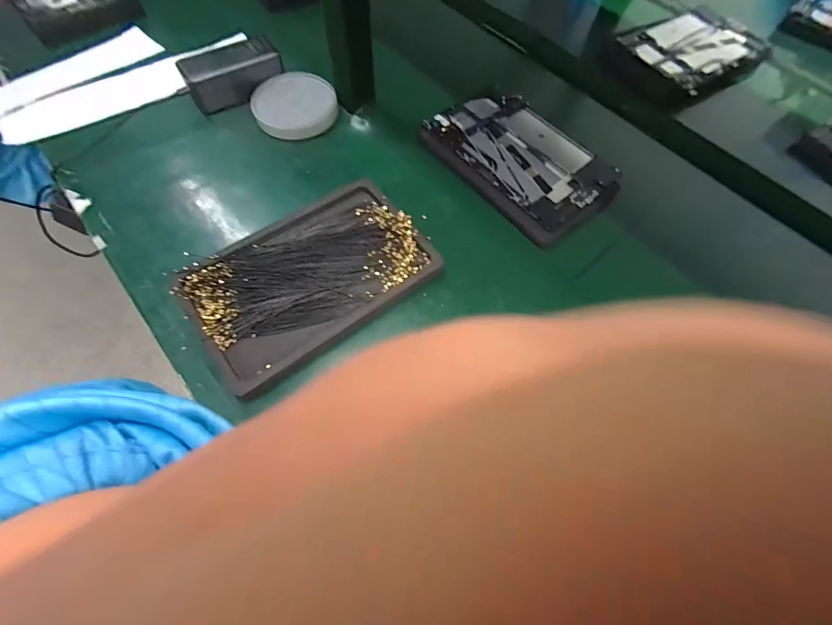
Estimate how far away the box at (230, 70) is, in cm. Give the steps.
Edge pixels: (186, 86), (281, 57)
Real span ≈ 13.1 cm
Span in the image = sqrt((281 - 186)^2 + (86 - 57)^2) = 99 px
Focal length ≈ 360 px
Distance = focal length * real span / span in the image = 360 * 13.1 / 99 = 47.6 cm
